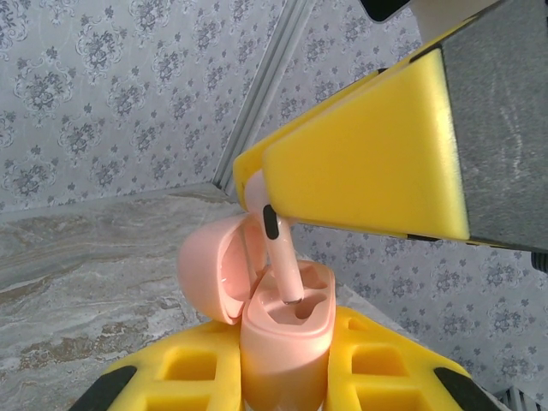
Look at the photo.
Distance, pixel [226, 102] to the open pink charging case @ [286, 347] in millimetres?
696 mm

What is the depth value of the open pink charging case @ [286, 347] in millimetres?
65 mm

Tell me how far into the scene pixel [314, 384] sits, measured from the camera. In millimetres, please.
68 mm

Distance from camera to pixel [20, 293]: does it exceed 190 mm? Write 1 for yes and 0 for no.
1

